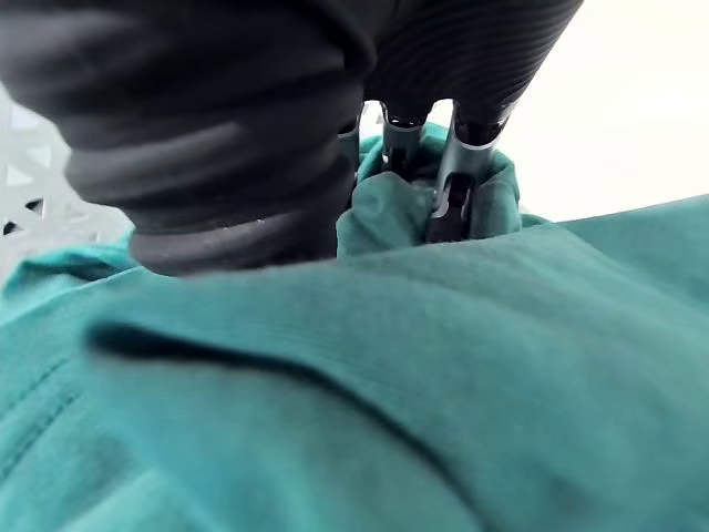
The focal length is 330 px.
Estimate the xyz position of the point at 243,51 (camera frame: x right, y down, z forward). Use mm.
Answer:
(-13, -28, 42)

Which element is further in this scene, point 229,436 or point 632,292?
point 632,292

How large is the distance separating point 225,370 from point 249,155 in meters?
0.044

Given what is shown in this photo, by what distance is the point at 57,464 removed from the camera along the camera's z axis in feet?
0.226

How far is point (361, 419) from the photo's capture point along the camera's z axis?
0.066m

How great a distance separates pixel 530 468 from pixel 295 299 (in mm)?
58

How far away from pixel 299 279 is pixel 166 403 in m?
0.037

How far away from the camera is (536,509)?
65 mm

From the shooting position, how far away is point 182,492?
0.207ft

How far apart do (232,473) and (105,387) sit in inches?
1.38

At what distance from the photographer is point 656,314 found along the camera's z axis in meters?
0.085

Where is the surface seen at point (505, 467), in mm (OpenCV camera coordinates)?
(31, 38, 65)

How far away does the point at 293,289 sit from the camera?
0.073m

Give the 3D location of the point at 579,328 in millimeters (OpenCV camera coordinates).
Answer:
(54, 12, 78)

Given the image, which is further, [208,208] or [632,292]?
[632,292]

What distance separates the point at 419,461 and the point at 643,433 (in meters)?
0.048

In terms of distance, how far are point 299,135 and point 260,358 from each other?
44 millimetres

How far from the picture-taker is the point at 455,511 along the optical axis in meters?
0.062

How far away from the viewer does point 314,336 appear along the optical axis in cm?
7.0

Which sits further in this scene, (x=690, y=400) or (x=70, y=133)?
(x=690, y=400)

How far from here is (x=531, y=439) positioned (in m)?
0.067
